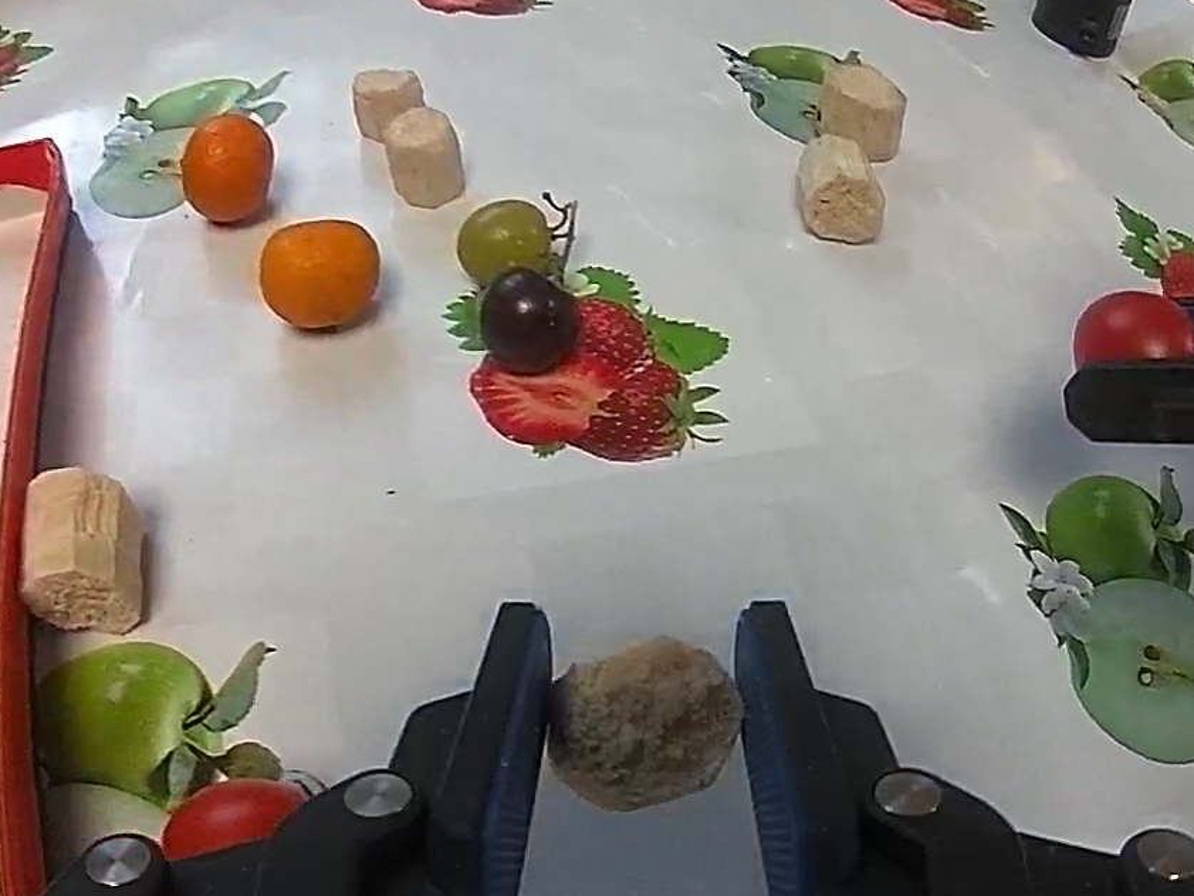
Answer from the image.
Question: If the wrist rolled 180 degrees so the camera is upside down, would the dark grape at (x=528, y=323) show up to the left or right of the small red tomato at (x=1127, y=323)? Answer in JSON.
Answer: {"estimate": "right"}

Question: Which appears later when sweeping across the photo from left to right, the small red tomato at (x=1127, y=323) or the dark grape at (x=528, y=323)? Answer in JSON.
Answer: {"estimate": "the small red tomato"}

